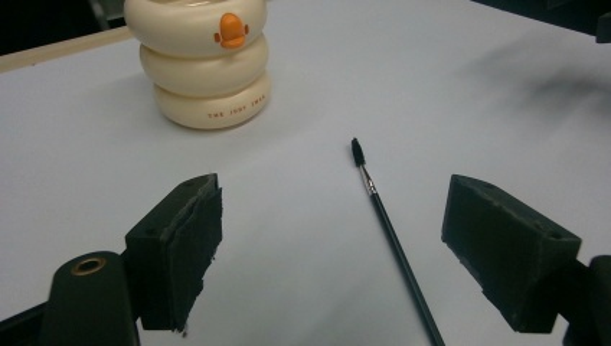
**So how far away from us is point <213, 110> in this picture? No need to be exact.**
It's 10 inches away.

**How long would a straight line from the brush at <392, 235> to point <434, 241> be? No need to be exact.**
Looks like 1 inch.

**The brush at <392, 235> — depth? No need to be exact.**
8 inches from the camera.

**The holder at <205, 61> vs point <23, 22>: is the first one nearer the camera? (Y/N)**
Y.

